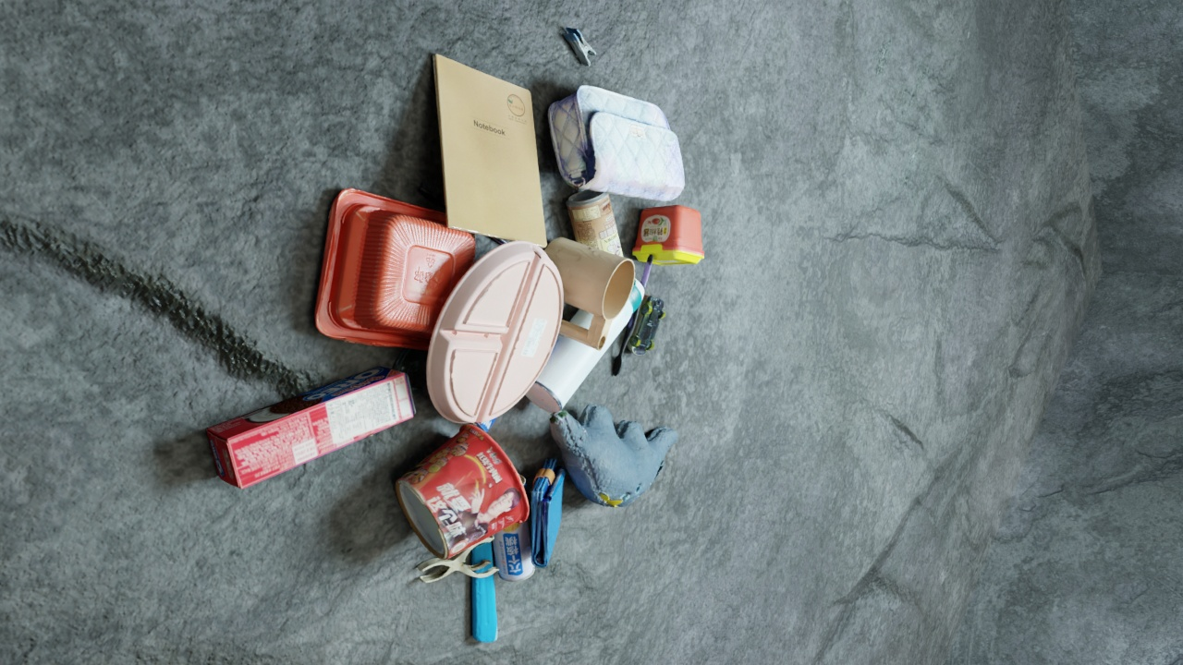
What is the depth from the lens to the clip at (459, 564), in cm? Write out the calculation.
Edge pixels: (416, 569), (492, 562)
Real size across the view ≈ 9.6 cm
Apparent size = √((492 − 416)² + (569 − 562)²) = 76 px
Focal length ≈ 850 px
Distance from the camera = focal length × real size ÷ apparent size = 850 × 9.6 ÷ 76 = 107.4 cm
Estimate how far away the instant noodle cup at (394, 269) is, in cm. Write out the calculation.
Edge pixels: (327, 225), (473, 262)
Real size across the view ≈ 16.6 cm
Apparent size = √((473 − 327)² + (262 − 225)²) = 151 px
Distance from the camera = focal length × real size ÷ apparent size = 850 × 16.6 ÷ 151 = 93.4 cm
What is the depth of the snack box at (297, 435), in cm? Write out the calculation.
Edge pixels: (213, 462), (410, 390)
Real size across the view ≈ 22.1 cm
Apparent size = √((410 − 213)² + (462 − 390)²) = 210 px
Distance from the camera = focal length × real size ÷ apparent size = 850 × 22.1 ÷ 210 = 89.5 cm
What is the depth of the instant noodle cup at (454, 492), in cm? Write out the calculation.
Edge pixels: (410, 525), (511, 462)
Real size across the view ≈ 14.0 cm
Apparent size = √((511 − 410)² + (525 − 462)²) = 119 px
Distance from the camera = focal length × real size ÷ apparent size = 850 × 14.0 ÷ 119 = 100.0 cm
